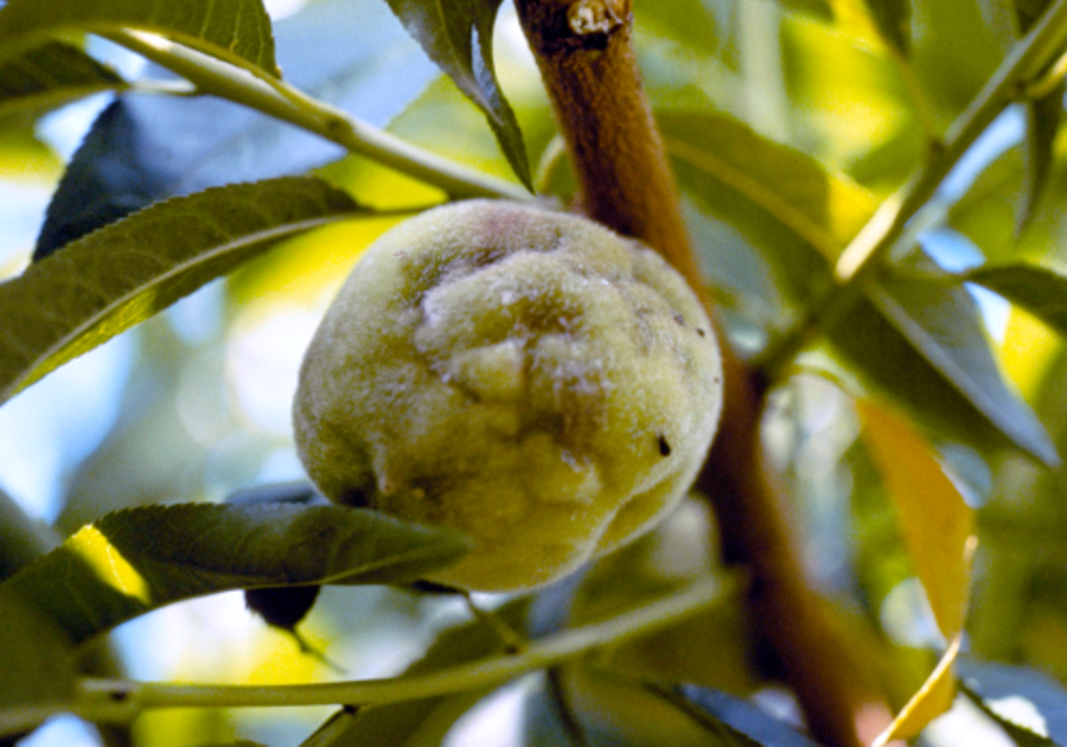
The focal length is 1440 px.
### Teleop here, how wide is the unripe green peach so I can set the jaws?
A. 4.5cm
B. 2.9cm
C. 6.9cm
A

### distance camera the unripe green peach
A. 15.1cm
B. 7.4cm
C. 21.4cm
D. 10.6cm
A

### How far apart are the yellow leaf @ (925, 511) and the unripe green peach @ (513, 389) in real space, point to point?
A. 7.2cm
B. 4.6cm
A

